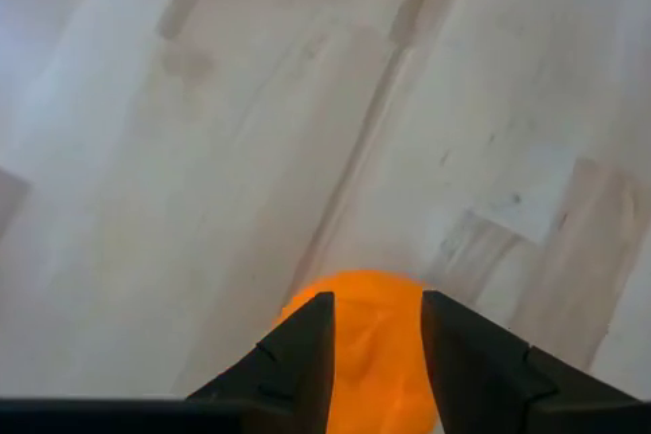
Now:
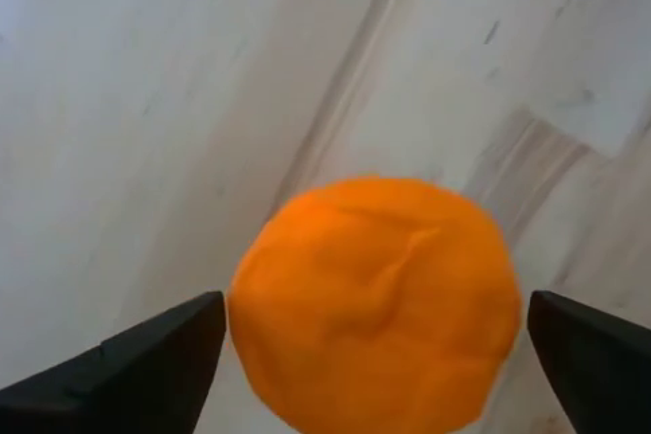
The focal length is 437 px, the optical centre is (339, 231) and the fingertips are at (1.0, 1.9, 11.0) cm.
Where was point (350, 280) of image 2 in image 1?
[340, 343]
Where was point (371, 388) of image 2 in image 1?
[357, 415]
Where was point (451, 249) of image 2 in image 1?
[402, 323]
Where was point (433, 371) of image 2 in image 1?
[397, 403]
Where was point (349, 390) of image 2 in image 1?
[342, 416]
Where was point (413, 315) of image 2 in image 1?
[382, 366]
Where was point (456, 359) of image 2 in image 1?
[412, 395]
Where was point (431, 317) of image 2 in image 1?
[393, 367]
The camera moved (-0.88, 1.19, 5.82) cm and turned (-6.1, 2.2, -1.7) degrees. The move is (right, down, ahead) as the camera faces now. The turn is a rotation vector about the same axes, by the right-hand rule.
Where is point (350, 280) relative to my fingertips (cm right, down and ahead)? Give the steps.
Match in image 1: (340, 343)
Lens distortion: small
With the camera's turn undone = (340, 343) rotated by (6.1, -2.2, 1.7) degrees = (321, 294)
Shift in x = 321 - 350 = -29 px
Pixels from centre = 321 - 339 = -18 px
Depth = (focal length * move right - pixels from centre * move ahead) / shift = (437 * (-0.88) - (-18) * 5.82) / (-29) = (-384.56 - (-104.76)) / (-29) = -279.8 / (-29) = 9.6 cm
Right of the camera = (x - centre x) * depth / focal length = (350 - 339) * 9.6 / 437 = 0.2 cm
Down from the camera = (y - centre y) * depth / focal length = (280 - 231) * 9.6 / 437 = 1.1 cm
Offset = (right, down, depth) - fingertips = (0.2, 1.1, 9.6) - (1.0, 1.9, 11.0) = (-0.8, -0.8, -1.4) cm
If I closed now, would that point be between the fingertips? maybe
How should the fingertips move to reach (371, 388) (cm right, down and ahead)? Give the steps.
Match in image 1: (357, 415)
Lens distortion: small
With the camera's turn undone = (357, 415) rotated by (6.1, -2.2, 1.7) degrees = (335, 362)
Shift in x = 335 - 371 = -36 px
Pixels from centre = 335 - 339 = -4 px
Depth = (focal length * move right - pixels from centre * move ahead) / shift = (437 * (-0.88) - (-4) * 5.82) / (-36) = (-384.56 - (-23.28)) / (-36) = -361.28 / (-36) = 10.0 cm
Right of the camera = (x - centre x) * depth / focal length = (371 - 339) * 10.0 / 437 = 0.7 cm
Down from the camera = (y - centre y) * depth / focal length = (388 - 231) * 10.0 / 437 = 3.6 cm
Offset = (right, down, depth) - fingertips = (0.7, 3.6, 10.0) - (1.0, 1.9, 11.0) = (-0.3, 1.7, -1.0) cm
If I closed now, would that point be between the fingertips? maybe
